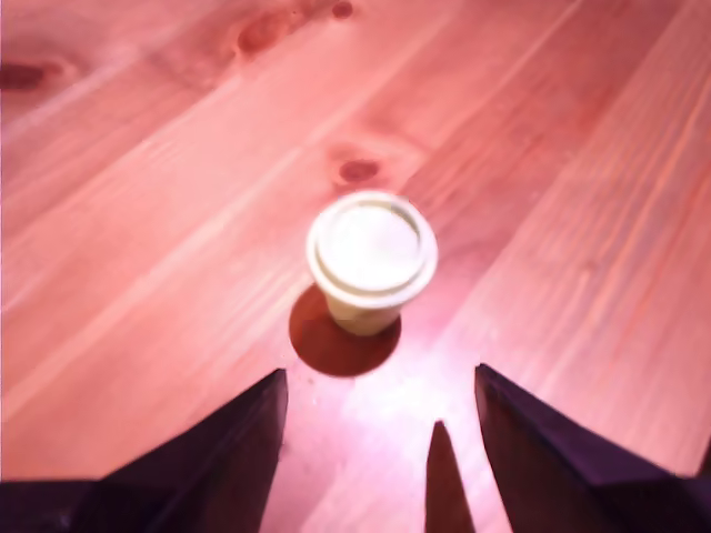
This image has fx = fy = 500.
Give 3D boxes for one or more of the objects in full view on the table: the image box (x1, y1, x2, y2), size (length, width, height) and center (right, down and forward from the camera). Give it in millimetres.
white paper cup: [307, 191, 438, 335]; [34, 34, 41]; [3, 4, 154] mm

